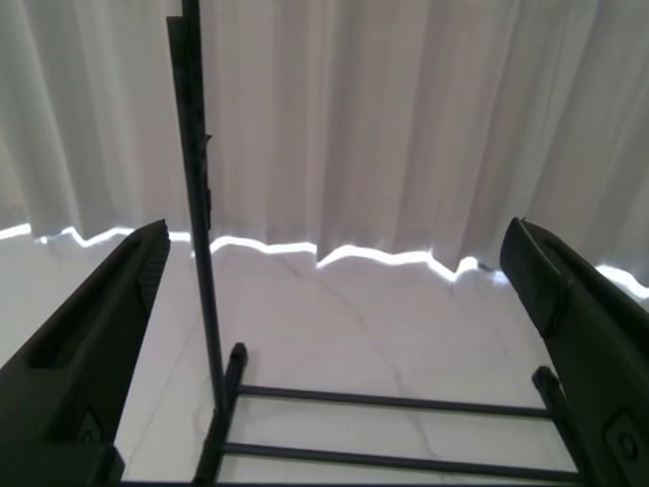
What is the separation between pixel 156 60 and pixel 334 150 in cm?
52.8

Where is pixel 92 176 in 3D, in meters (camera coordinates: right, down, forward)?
(-0.708, -0.205, 1.304)

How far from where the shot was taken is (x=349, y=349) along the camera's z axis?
1.09 m

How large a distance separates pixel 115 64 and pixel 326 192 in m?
0.67

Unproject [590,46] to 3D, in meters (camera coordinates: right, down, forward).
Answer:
(0.634, -0.470, 1.070)

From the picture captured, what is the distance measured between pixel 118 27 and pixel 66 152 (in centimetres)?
38.6

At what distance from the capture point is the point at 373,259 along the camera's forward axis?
1398 mm

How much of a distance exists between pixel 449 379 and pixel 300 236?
0.61 meters

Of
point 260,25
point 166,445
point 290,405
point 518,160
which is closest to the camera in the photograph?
point 166,445

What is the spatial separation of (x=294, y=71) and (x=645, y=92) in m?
0.88

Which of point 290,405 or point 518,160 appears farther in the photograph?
point 518,160

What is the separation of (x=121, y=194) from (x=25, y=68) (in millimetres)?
423

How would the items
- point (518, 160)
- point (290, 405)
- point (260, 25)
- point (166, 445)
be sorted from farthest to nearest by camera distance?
point (518, 160), point (260, 25), point (290, 405), point (166, 445)

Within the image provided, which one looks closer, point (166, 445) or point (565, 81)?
point (166, 445)

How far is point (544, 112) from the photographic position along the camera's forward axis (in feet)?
3.78

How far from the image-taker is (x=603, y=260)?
4.520 ft

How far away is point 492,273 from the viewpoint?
1.36 metres

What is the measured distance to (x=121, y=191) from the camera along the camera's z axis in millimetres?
1350

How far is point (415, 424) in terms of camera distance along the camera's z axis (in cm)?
91.8

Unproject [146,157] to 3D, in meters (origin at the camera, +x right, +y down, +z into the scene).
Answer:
(-0.520, -0.251, 1.262)

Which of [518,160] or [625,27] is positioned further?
[518,160]

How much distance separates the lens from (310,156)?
1260 millimetres

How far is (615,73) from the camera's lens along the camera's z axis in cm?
110.3
